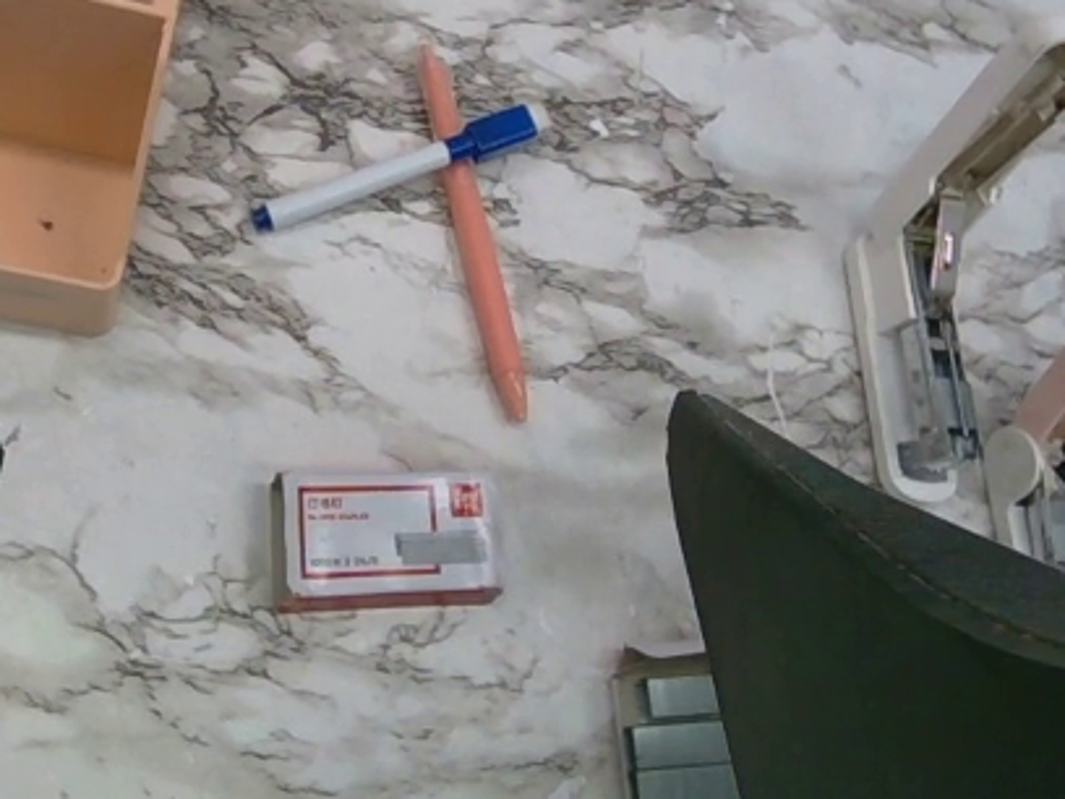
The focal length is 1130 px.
(1) Need depth of the stapler located at (938, 267) from the camera. No need to be exact.
Solution: approx. 41 cm
(2) Need depth of the blue-capped marker located at (390, 173) from the camera. No need to be exact.
Solution: approx. 39 cm
(3) Need depth of the box located at (385, 539) from the camera. No need to be exact.
Solution: approx. 34 cm
(4) Need depth of the orange pen located at (481, 267) from the camera. No need to be exact.
Solution: approx. 39 cm
(5) narrower than 2 cm, the box located at (385, 539)? Return a boolean.
Solution: false
(6) Measure the straight-line distance from the orange pen located at (481, 267) to the stapler located at (938, 267). No need to be exact.
Solution: approx. 17 cm
(7) Please, the length of the box located at (385, 539)? No need to be exact.
Solution: approx. 6 cm
